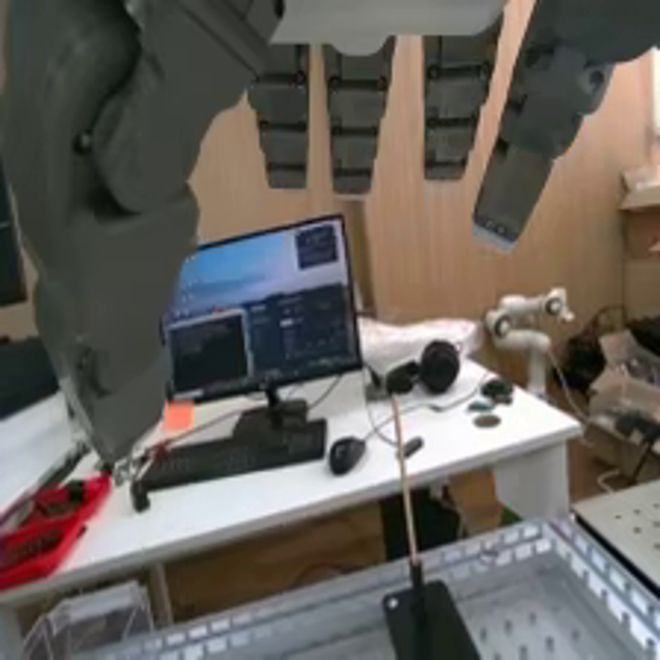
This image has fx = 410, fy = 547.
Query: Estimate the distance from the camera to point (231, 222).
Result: 2.69 metres
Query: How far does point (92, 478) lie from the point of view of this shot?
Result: 0.94 metres
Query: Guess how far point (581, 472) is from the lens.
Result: 2.25 metres
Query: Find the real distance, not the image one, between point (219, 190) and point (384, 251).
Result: 1.14 metres
